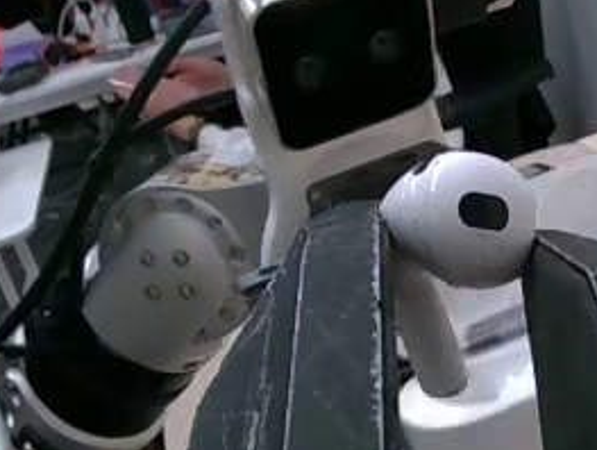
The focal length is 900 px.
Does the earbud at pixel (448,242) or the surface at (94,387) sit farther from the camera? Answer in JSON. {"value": "surface at (94,387)"}
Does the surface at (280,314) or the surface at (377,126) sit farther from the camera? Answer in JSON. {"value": "surface at (377,126)"}
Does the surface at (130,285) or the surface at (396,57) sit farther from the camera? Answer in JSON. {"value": "surface at (130,285)"}
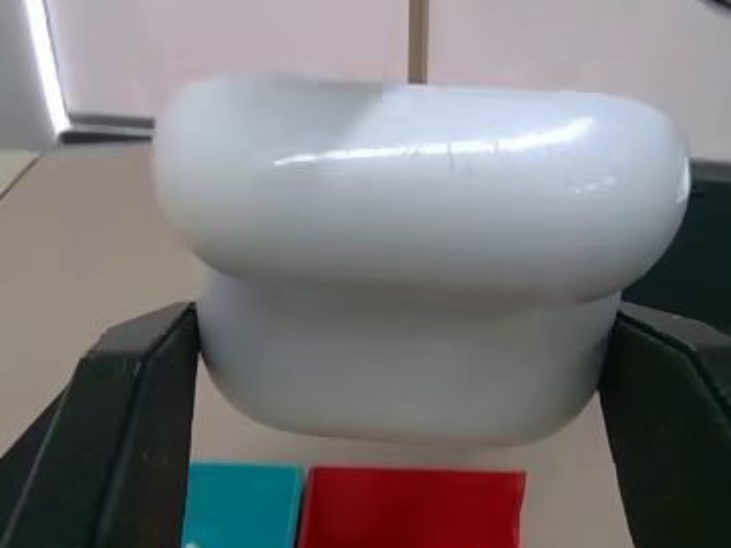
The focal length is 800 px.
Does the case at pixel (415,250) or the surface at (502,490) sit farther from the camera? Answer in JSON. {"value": "surface at (502,490)"}
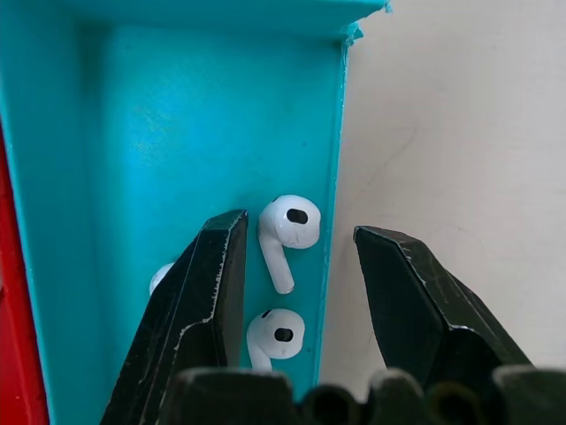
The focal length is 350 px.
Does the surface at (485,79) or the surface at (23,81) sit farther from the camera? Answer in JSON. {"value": "surface at (485,79)"}
